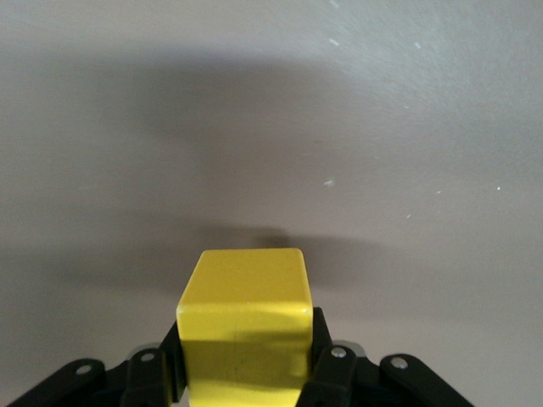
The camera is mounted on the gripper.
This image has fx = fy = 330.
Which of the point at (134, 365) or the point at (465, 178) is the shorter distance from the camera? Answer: point at (134, 365)
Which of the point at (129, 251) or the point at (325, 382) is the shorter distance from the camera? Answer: point at (325, 382)
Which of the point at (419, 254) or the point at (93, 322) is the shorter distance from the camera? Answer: point at (419, 254)
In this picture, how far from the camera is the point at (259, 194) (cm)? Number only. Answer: 18.2
